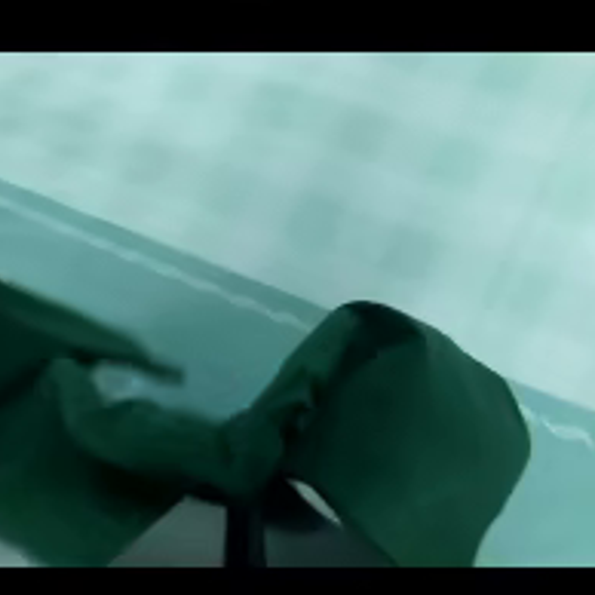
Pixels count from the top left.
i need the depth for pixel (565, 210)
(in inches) The camera is 20.7 inches from pixel (565, 210).
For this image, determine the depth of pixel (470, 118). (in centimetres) It's 56.5 centimetres away.
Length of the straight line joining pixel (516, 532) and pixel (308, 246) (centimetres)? The distance is about 25.1 centimetres.
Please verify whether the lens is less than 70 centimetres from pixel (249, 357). yes
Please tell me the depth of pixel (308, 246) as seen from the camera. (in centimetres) Estimated at 55.4 centimetres.
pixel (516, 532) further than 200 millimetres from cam yes
